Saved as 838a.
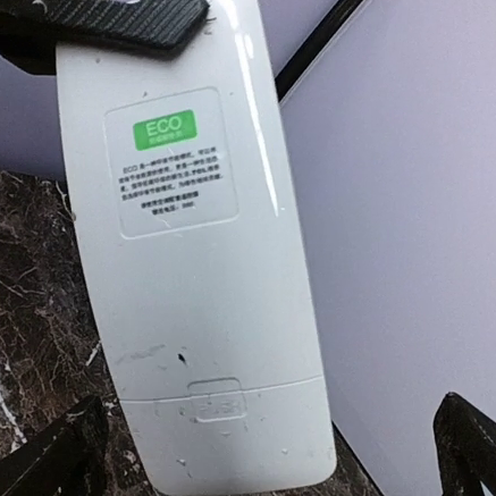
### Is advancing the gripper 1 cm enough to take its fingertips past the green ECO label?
no

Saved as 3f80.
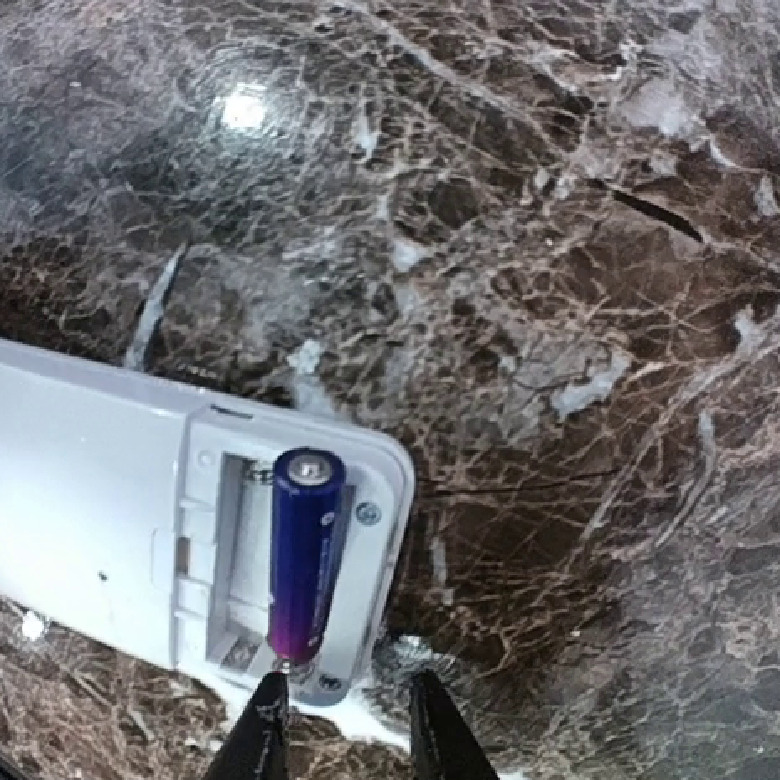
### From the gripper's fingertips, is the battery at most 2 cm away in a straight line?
no

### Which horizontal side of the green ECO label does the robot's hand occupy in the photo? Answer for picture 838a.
right

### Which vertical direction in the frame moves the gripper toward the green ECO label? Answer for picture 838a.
up

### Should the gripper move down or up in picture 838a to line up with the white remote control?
up

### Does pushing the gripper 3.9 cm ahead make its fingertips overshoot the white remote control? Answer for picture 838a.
yes

